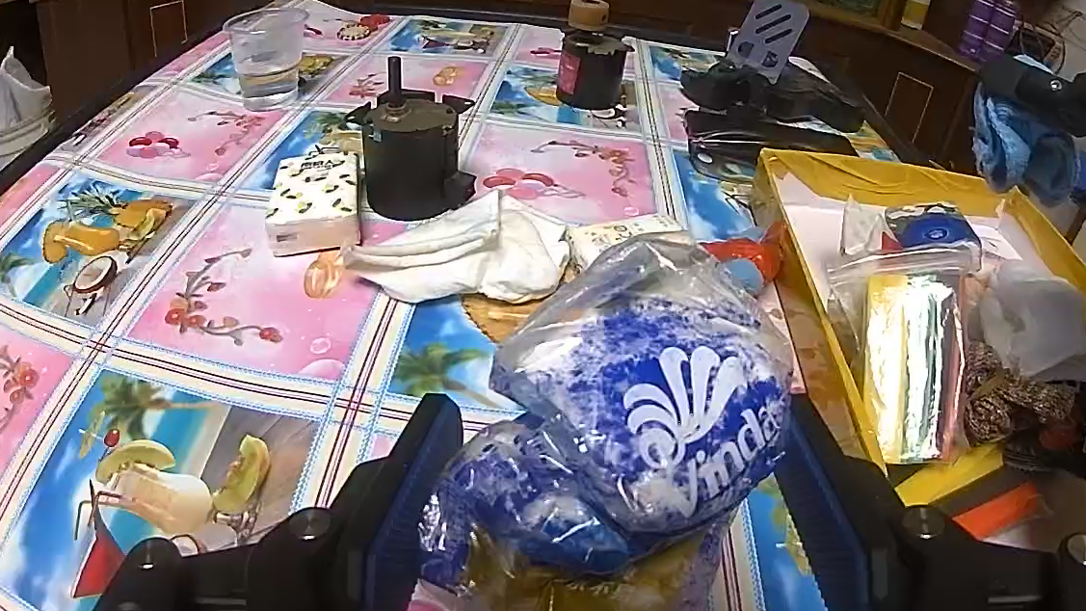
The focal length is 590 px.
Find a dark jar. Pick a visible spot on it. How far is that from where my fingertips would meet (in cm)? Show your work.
Where the fingertips would meet: pixel (615, 402), depth ≈ 13.1 cm
Dark jar: pixel (589, 67), depth ≈ 49.3 cm
Forward = object depth − fingertip depth = 49.3 − 13.1 = 36.2 cm
Right of the fingertips ≈ -2.3 cm
Down from the fingertips ≈ -18.9 cm
Distance = √(forward² + right² + down²) = √(36.2² + (-2.3)² + (-18.9)²) = 40.9 cm
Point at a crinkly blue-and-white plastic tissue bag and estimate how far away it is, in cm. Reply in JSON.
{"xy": [640, 429], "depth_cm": 8.9}
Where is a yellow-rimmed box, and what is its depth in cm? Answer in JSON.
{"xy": [871, 178], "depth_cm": 41.0}
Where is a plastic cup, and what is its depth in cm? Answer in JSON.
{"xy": [266, 58], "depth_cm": 41.2}
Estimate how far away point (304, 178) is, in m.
0.314
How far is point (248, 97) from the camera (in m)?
0.429
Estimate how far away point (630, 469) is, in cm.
8.6
